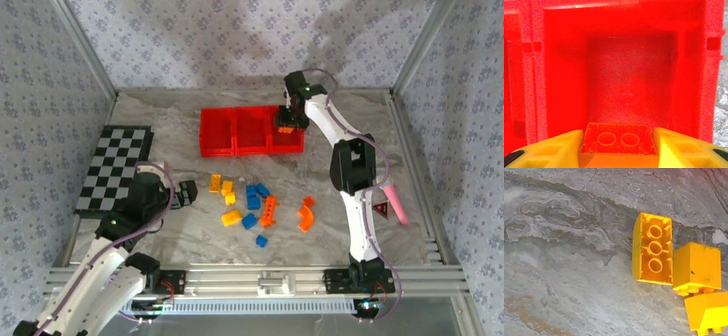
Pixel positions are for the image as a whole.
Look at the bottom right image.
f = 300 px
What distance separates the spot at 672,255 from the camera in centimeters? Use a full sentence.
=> From the lens, the spot at 672,255 is about 27.2 cm away.
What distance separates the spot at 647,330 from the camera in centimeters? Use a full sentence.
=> From the lens, the spot at 647,330 is about 26.6 cm away.
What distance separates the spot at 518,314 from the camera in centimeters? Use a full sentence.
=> From the lens, the spot at 518,314 is about 23.5 cm away.
